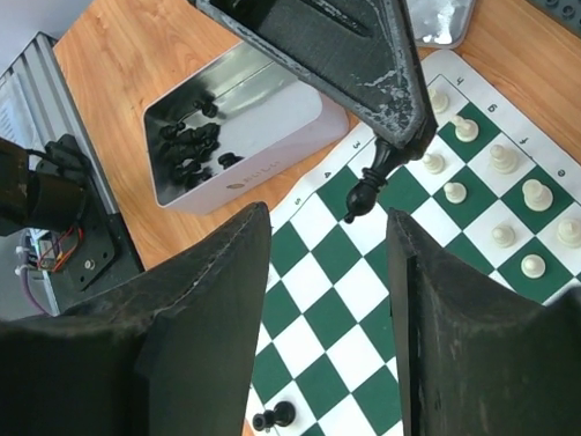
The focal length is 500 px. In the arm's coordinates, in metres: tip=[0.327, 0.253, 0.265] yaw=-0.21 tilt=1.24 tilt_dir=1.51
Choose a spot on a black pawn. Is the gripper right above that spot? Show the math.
Black pawn: pixel (281, 415)
Going straight down, the gripper lands at: (483, 278)
Error right in the image ~ -0.167 m
Error up in the image ~ -0.100 m
Image right, in the arm's axes = (cos(yaw), sin(yaw)) = (cos(-0.21), sin(-0.21)) = (0.978, -0.208)
Image up, in the arm's axes = (-sin(yaw), cos(yaw)) = (0.208, 0.978)
Move = error right * image right + error up * image up = -0.167 * (0.978, -0.208) + (-0.100) * (0.208, 0.978) = (-0.184, -0.063) m
Goal = tip + move = (0.327, 0.253) + (-0.184, -0.063) = (0.143, 0.190) m
Distance to move = sqrt((-0.184)**2 + (-0.063)**2) = 0.194 m
Lined up (within 0.02 m)? 0.194 >= 0.02, so no
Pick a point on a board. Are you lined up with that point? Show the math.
Board: pixel (325, 349)
Going straight down, the gripper lands at: (483, 278)
Error right in the image ~ -0.131 m
Error up in the image ~ -0.050 m
Image right, in the arm's axes = (cos(yaw), sin(yaw)) = (cos(-0.21), sin(-0.21)) = (0.978, -0.208)
Image up, in the arm's axes = (-sin(yaw), cos(yaw)) = (0.208, 0.978)
Move = error right * image right + error up * image up = -0.131 * (0.978, -0.208) + (-0.050) * (0.208, 0.978) = (-0.139, -0.022) m
Goal = tip + move = (0.327, 0.253) + (-0.139, -0.022) = (0.188, 0.231) m
Distance to move = sqrt((-0.139)**2 + (-0.022)**2) = 0.141 m
Lined up (within 0.02 m)? 0.141 >= 0.02, so no
